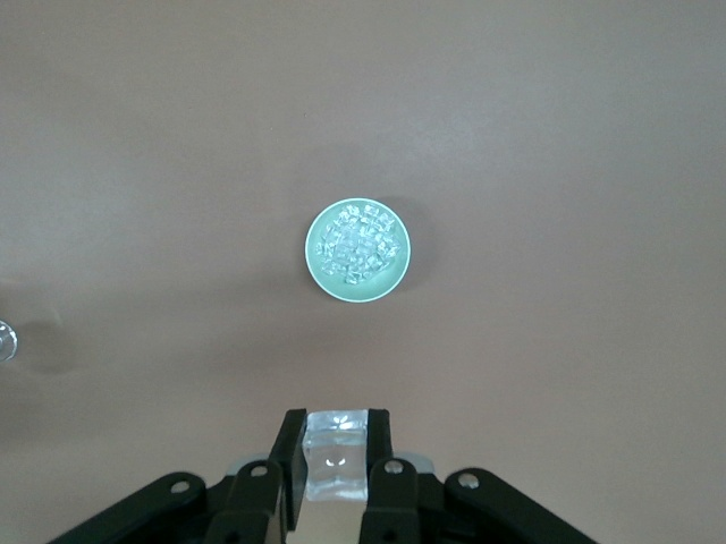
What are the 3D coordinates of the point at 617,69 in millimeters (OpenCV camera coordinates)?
(326, -265, 563)

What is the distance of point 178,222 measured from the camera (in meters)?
0.62

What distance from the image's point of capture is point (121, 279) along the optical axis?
63.4 centimetres

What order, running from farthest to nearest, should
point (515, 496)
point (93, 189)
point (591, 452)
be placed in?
point (591, 452) → point (93, 189) → point (515, 496)

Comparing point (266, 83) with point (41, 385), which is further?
point (41, 385)

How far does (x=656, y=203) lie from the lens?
0.59 metres

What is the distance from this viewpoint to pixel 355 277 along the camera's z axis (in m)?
0.60

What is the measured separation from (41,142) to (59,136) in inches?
1.08

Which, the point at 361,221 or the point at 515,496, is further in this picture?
the point at 361,221

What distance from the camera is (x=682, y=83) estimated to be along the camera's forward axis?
22.17 inches

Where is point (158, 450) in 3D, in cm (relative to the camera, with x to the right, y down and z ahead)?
(-32.5, 27.7, 68.3)

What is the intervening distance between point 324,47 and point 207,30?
0.16 meters

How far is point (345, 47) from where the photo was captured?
56.7 cm

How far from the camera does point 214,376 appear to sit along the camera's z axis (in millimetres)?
657

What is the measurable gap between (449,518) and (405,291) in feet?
1.71

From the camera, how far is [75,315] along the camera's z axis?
2.119ft

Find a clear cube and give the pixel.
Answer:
(335, 461)

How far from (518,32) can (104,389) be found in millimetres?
777
